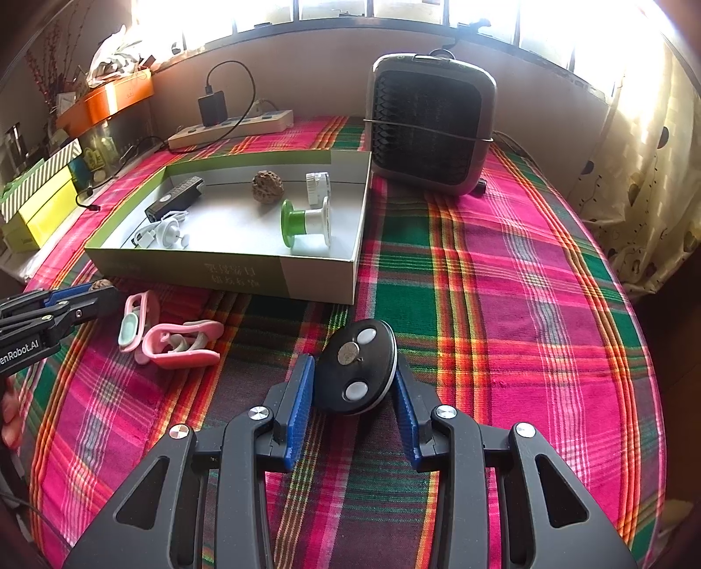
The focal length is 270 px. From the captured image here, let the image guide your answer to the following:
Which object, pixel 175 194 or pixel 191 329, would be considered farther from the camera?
pixel 175 194

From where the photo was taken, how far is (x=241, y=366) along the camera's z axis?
13.2 cm

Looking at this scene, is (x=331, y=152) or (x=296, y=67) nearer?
(x=331, y=152)

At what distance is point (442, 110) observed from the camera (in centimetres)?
17.4

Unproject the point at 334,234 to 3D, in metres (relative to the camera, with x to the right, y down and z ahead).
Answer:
(-0.010, -0.043, 0.196)

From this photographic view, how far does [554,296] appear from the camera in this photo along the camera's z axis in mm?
160

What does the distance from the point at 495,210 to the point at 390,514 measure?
26.0 cm

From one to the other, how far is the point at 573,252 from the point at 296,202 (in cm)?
27.2

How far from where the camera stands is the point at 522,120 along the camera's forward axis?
14.54 inches

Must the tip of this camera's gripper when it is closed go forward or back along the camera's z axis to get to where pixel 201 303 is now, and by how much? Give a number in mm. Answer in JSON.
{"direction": "forward", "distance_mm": 28}

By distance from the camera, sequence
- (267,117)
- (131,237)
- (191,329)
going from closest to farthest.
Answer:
(191,329) < (131,237) < (267,117)

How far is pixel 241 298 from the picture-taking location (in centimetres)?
16.0

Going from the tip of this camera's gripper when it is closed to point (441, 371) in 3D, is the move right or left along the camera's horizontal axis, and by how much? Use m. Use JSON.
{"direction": "right", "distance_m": 0.047}

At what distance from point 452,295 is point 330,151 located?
165 mm

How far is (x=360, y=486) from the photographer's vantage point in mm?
95

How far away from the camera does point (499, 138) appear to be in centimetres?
39.9

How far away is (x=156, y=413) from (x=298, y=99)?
555 millimetres

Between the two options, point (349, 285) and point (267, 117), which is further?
point (267, 117)

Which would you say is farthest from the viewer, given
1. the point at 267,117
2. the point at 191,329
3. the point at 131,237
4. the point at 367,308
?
the point at 267,117

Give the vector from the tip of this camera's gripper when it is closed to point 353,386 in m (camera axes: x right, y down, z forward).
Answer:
(0.001, 0.000, -0.027)

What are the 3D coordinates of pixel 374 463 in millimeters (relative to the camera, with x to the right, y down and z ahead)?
(11, 75, 102)

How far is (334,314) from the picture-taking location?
15.2cm

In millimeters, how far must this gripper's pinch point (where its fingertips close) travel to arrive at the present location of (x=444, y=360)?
50

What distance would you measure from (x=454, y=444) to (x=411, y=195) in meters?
0.218

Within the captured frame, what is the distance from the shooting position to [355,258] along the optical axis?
5.25 inches

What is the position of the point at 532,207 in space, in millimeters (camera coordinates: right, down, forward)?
(208, -97, 243)

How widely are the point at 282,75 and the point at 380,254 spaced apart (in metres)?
0.477
